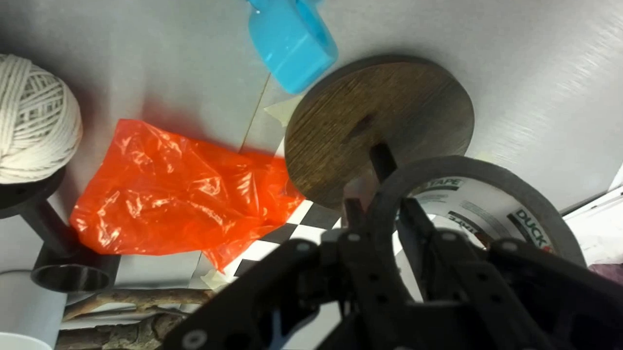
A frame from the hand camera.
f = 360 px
[request] Imagine the robot picked up the orange-red plastic bag near [182, 196] and placed it at the tape roll. Would it have moved the object closer to the camera or farther from the camera?
[reply] Closer.
[request] Moving the tape roll toward the yarn ball: is that a move to the left or to the right in this view?
[reply] Left.
[request] Judging by the photo, is the orange-red plastic bag near [182, 196] more to the left or more to the right than the yarn ball?
[reply] Right.
[request] The tape roll is the goal: which vertical direction on screen gets the yarn ball there?
[reply] Down.
